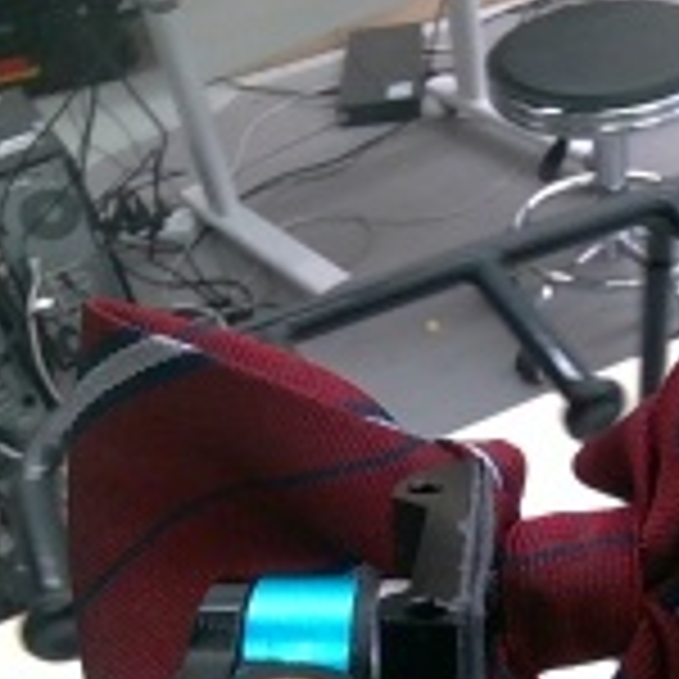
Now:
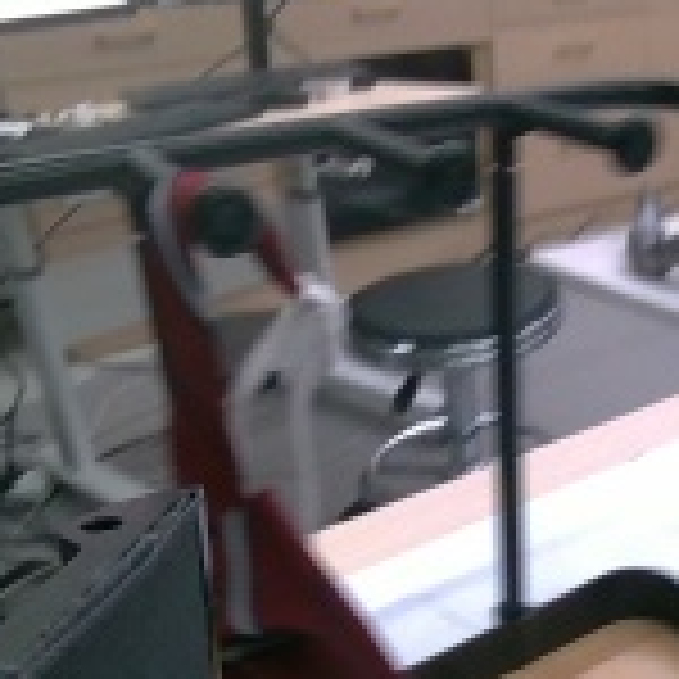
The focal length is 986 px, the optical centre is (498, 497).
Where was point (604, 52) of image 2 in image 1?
out of view
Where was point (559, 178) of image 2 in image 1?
out of view
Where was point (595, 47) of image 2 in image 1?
out of view
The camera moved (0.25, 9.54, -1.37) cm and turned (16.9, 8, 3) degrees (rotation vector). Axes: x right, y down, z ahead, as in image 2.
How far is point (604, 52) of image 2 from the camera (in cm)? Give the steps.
Same point in image 1: out of view, so can't triangulate
Estimated depth ≈ 284.6 cm
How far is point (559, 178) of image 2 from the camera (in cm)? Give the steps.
Same point in image 1: out of view, so can't triangulate
Estimated depth ≈ 296.5 cm
